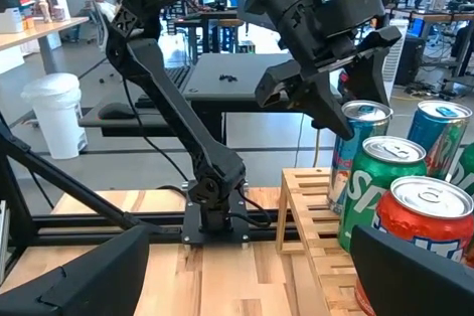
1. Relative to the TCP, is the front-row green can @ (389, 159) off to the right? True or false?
True
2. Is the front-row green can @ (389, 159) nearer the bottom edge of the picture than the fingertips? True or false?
False.
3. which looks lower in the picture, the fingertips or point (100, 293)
Point (100, 293) is lower in the picture.
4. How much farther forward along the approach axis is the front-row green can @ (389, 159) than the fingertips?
174 mm from the fingertips.
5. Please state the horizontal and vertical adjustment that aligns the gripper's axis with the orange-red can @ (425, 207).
The sideways and vertical offset from the gripper's axis to the orange-red can @ (425, 207) is 129 mm to the right and 40 mm down.
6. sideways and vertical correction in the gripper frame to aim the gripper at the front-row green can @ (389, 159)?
Go 134 mm to the right and 25 mm down.
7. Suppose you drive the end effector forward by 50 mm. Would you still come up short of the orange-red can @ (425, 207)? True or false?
True
